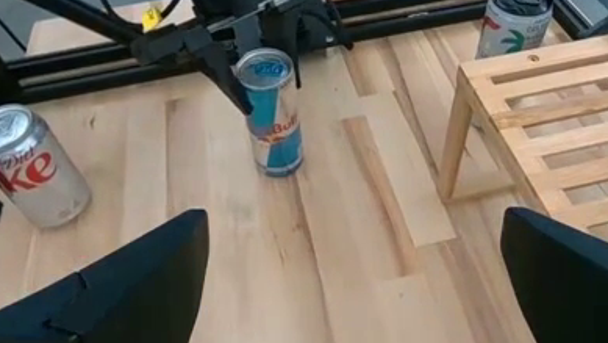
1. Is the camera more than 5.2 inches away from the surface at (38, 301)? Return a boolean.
False
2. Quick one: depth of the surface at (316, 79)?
63.0 centimetres
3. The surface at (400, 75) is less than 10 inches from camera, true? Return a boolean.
False
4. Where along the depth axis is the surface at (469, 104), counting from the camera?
37.7 centimetres
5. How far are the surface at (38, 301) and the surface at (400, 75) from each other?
59.1 centimetres
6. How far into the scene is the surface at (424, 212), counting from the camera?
50.0 centimetres
